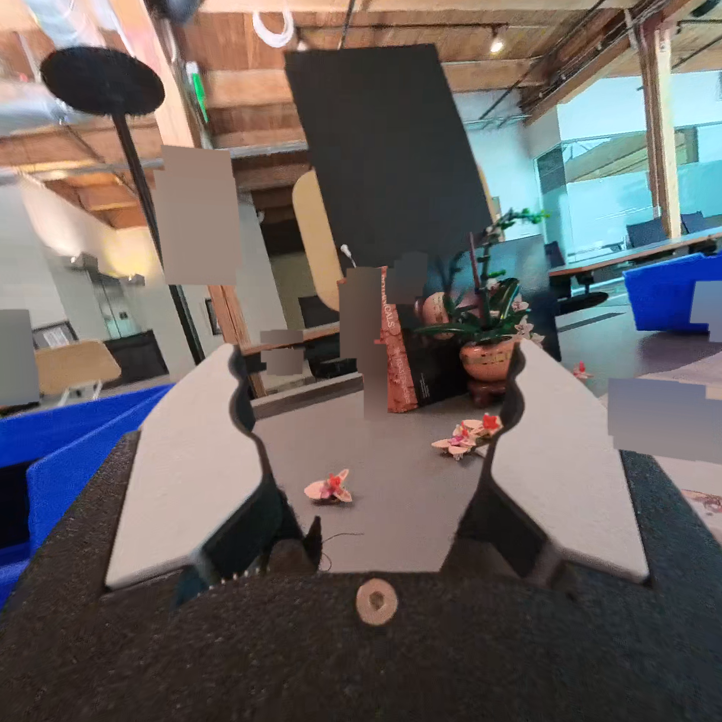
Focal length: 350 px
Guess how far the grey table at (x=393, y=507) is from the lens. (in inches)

It's roughly 10.2 inches from the lens.

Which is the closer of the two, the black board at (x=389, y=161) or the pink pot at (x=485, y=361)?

The pink pot sits closer.

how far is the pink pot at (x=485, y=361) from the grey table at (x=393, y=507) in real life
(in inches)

Close to 8.3 inches.

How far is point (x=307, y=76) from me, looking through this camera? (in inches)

It's roughly 23.3 inches from the lens.

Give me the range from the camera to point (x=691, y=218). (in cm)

Its depth is about 387.8 centimeters.

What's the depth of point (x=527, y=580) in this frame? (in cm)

The depth is 6.5 centimeters.

